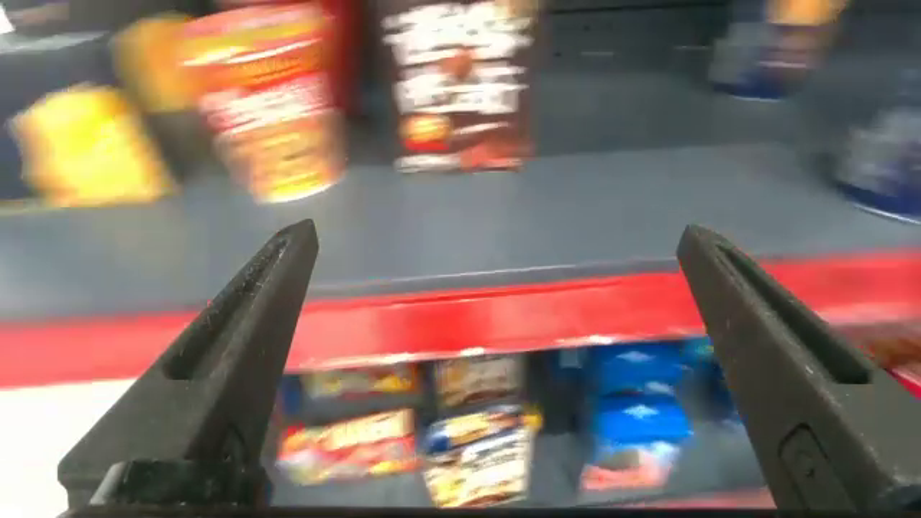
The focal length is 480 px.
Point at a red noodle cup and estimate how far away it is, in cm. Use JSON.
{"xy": [274, 100], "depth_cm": 27.3}
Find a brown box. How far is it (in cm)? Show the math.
Location: (459, 87)
Endpoints: (393, 86), (528, 86)
Size in pixels = 528 - 393 = 135 px
Real size ~ 8.6 cm
Depth = focal length * real size / size in pixels = 480 * 8.6 / 135 = 30.6 cm
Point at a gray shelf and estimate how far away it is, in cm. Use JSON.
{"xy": [577, 216], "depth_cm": 31.1}
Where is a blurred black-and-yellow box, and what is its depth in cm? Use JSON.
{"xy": [87, 144], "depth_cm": 30.3}
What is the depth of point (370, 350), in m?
0.27
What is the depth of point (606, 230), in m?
0.30
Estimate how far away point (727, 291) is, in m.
0.10
